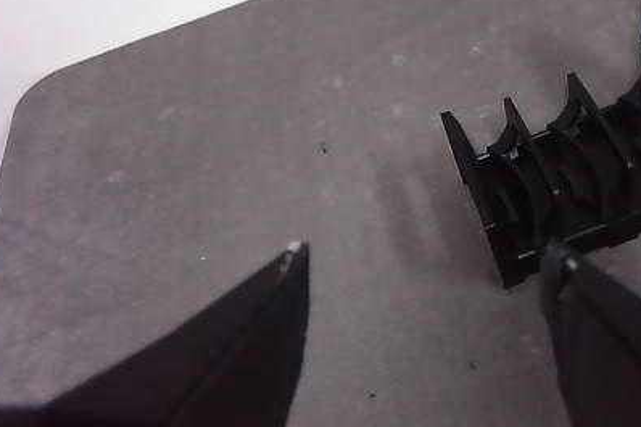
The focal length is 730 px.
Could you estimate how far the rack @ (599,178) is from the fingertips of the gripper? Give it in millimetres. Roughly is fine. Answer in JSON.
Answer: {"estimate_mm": 443}
